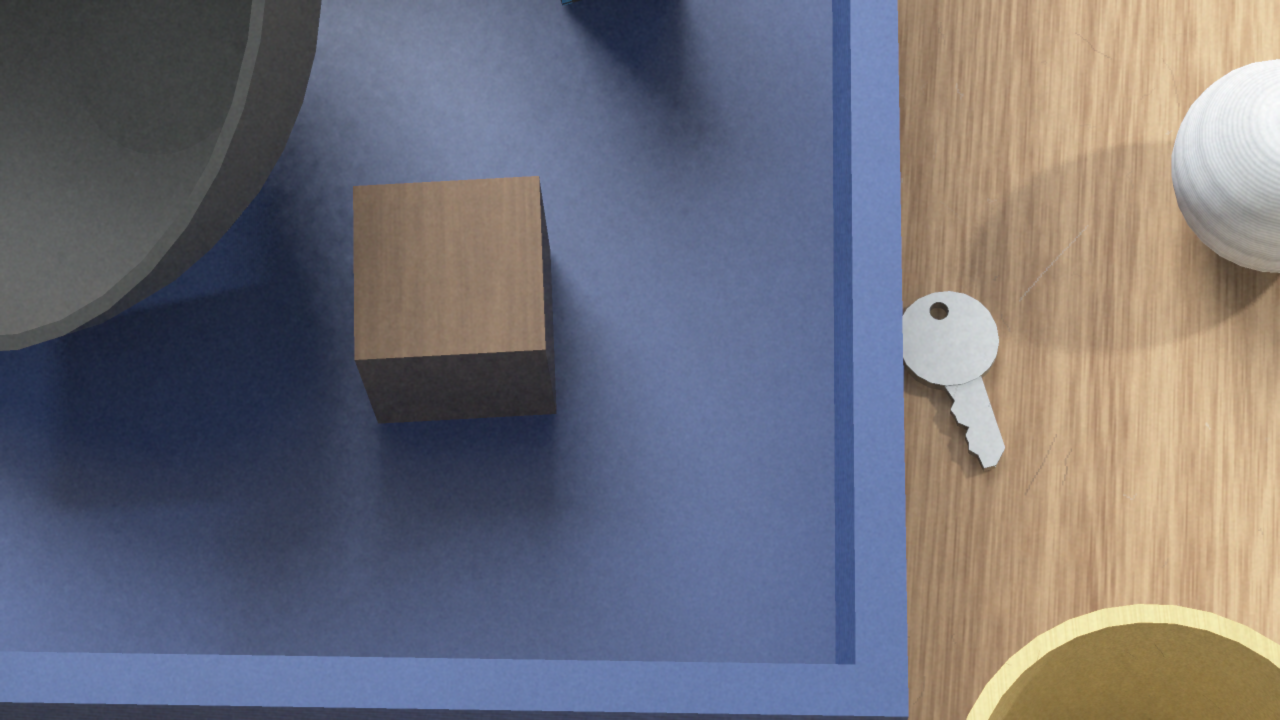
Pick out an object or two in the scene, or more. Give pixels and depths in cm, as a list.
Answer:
- key (957,364): 51.5 cm

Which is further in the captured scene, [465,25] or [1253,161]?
[465,25]

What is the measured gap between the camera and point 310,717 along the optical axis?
427 millimetres

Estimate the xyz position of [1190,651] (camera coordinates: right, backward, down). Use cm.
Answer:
(8.9, -41.0, 4.7)

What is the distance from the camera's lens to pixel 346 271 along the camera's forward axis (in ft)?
1.726

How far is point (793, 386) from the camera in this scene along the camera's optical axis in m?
0.514

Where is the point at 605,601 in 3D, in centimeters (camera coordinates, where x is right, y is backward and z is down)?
(-0.7, -49.9, 4.8)

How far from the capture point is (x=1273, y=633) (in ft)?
1.629

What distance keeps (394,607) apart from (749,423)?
8.0 cm

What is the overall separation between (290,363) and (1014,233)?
0.501 feet

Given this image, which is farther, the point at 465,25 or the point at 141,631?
the point at 465,25

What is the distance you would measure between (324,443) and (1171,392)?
17.3 centimetres

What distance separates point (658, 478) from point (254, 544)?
0.082 meters

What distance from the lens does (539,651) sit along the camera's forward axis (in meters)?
0.496

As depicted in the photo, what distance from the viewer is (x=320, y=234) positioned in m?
0.529

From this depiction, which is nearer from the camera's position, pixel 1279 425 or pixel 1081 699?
pixel 1081 699

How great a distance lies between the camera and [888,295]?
443 mm

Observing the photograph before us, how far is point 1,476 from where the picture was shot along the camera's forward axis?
20.16 inches
